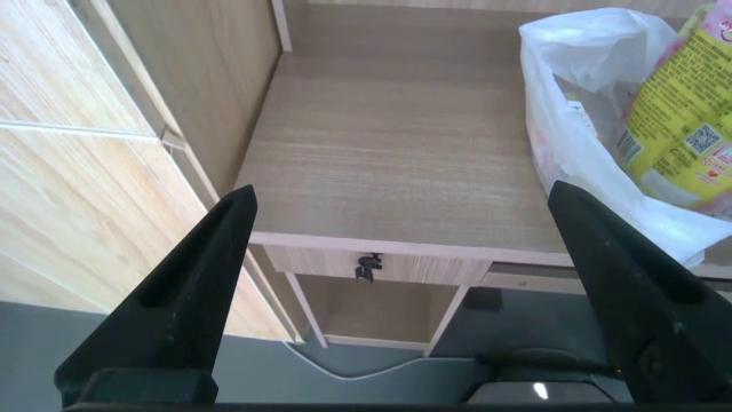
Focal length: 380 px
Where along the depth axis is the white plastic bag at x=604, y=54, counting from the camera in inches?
I'd estimate 19.8 in.
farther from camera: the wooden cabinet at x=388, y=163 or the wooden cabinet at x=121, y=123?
The wooden cabinet at x=388, y=163, I'd say.
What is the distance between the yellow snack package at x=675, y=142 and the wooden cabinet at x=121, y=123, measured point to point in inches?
Looks like 21.6 in.
